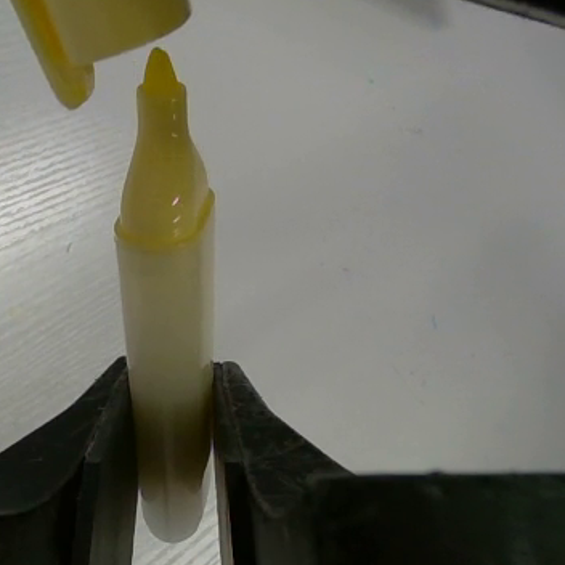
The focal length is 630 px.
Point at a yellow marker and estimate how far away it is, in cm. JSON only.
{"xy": [167, 212], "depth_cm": 9.2}
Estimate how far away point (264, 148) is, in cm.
32.2
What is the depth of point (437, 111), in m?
0.402
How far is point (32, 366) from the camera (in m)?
0.237
